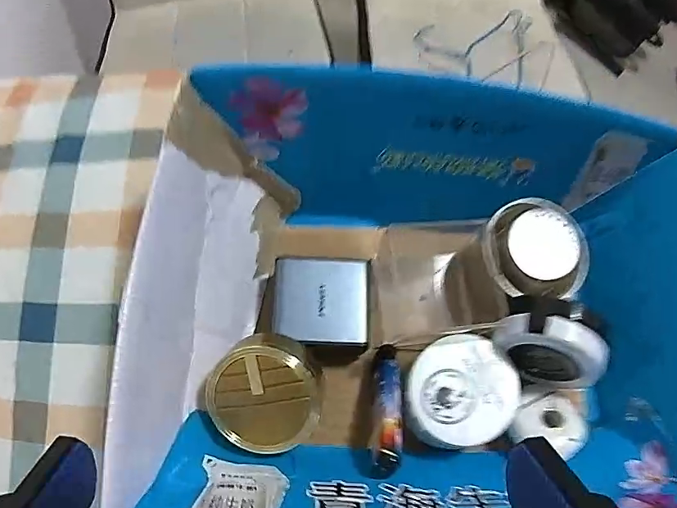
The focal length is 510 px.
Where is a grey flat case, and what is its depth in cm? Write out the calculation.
Location: (320, 297)
Edges: (271, 304), (368, 307)
Size in the image = √((368 − 271)² + (307 − 304)²) = 97 px
Actual size ≈ 5.7 cm
Distance from the camera = focal length × actual size ÷ size in the image = 510 × 5.7 ÷ 97 = 30.0 cm
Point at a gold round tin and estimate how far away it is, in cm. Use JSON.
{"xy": [264, 397], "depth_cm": 27.0}
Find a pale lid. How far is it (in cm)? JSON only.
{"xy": [537, 248], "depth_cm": 27.7}
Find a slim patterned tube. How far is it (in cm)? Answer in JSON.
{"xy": [390, 408], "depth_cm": 27.2}
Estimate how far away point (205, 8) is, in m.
0.852
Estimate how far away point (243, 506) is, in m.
0.231
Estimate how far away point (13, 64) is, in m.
0.763
